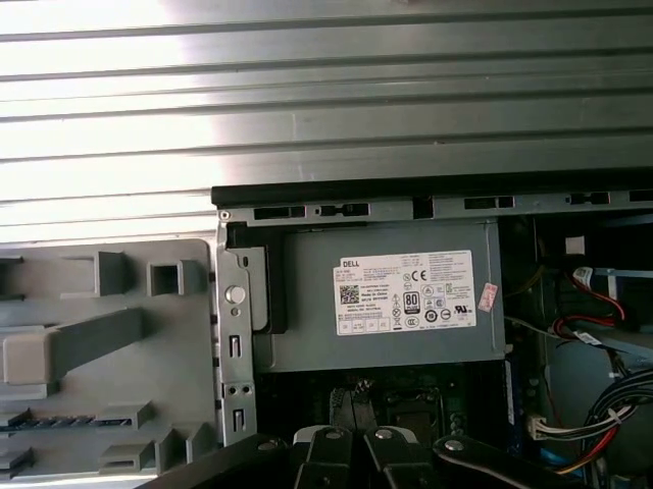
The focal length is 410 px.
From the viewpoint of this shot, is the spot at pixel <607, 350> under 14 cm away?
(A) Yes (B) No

B

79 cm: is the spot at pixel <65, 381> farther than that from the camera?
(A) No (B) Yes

A

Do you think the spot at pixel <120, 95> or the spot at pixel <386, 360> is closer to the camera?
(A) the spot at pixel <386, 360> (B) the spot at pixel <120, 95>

A

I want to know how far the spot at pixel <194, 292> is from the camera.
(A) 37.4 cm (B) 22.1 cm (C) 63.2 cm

A

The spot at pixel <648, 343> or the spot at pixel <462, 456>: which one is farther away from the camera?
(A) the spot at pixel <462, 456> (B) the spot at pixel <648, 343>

B

